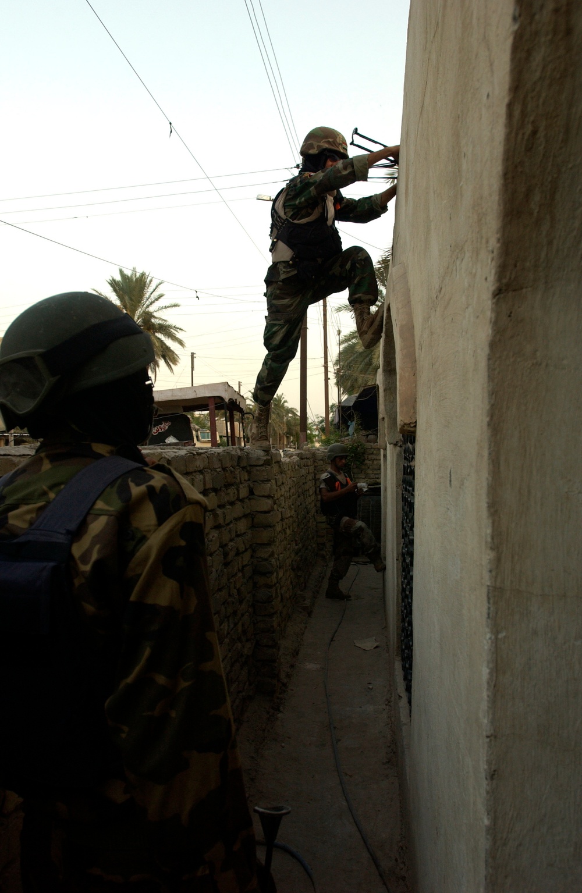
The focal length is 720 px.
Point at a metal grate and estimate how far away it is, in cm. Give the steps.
Pixel: (406, 565)
Endpoints: (408, 434), (408, 702)
Apparent span = 702 - 434 = 268 px
Actual span ≈ 126.5 cm
Depth = focal length · actual span / apparent span = 720 · 126.5 / 268 = 339.9 cm
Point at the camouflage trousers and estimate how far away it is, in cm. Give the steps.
Pixel: (296, 308)
Endpoints: (253, 397), (362, 249)
Apparent span = √((362 - 253)² + (397 - 249)²) = 184 px
Actual span ≈ 111.4 cm
Depth = focal length · actual span / apparent span = 720 · 111.4 / 184 = 435.9 cm
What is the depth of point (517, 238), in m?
1.595
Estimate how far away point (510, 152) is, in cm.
156.2
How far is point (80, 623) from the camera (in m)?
1.699
